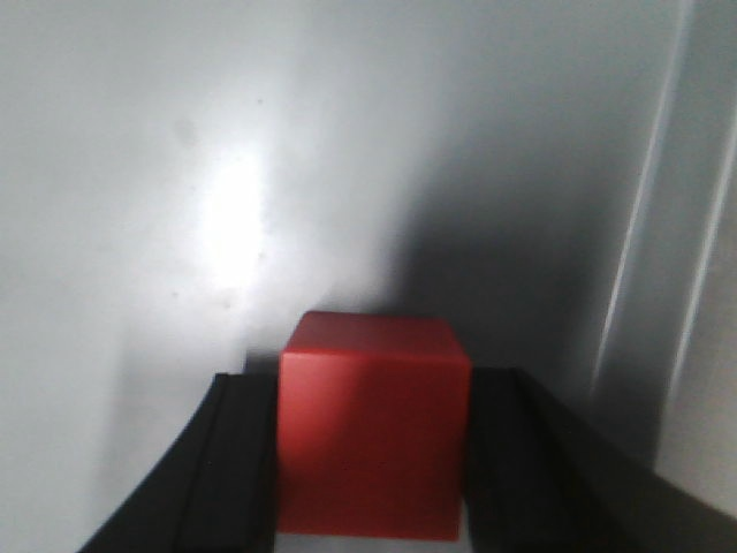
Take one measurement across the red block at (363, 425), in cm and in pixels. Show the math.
Real span ≈ 3.4 cm
Edge pixels: (278, 421), (464, 431)
Span in pixels = sqrt((464 - 278)^2 + (431 - 421)^2) = 186 px
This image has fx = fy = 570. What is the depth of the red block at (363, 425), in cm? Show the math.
Depth = focal length * real span / span in pixels = 570 * 3.4 / 186 = 10.4 cm
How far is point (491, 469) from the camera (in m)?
0.092
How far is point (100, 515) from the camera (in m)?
0.147
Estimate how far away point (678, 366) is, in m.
0.136
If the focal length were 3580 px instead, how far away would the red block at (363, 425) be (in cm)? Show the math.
Depth = focal length * real span / span in pixels = 3580 * 3.4 / 186 = 65.4 cm
